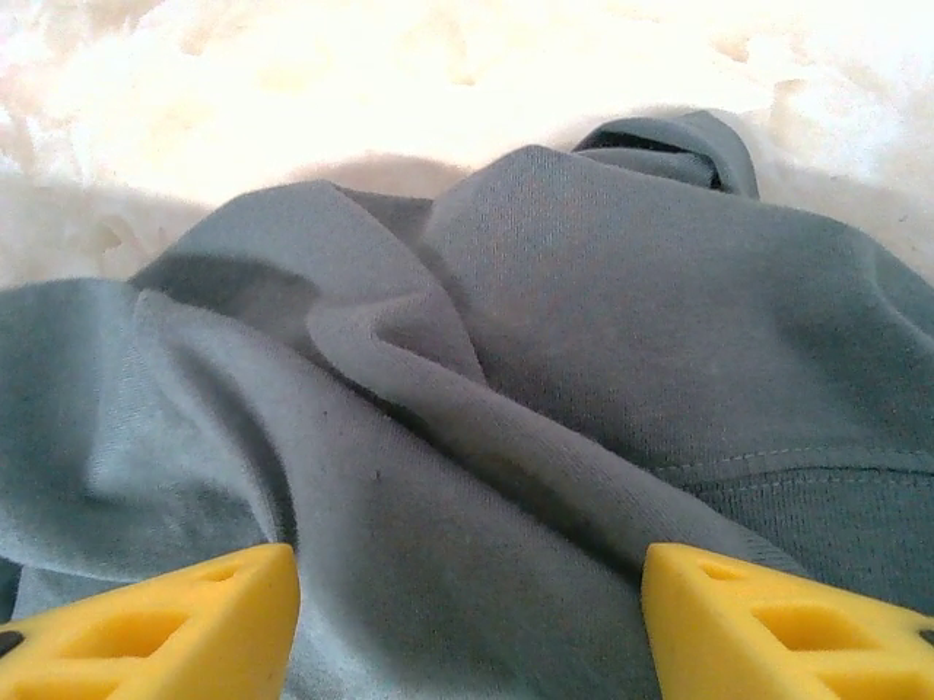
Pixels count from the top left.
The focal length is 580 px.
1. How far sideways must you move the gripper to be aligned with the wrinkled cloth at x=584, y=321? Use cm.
2.4 right
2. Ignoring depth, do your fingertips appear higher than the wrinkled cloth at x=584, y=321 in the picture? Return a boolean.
false
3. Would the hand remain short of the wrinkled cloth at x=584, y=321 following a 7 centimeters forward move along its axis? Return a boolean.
false
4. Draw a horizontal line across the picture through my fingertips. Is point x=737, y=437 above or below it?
above
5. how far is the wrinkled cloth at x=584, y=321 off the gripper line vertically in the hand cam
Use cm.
2.7 up
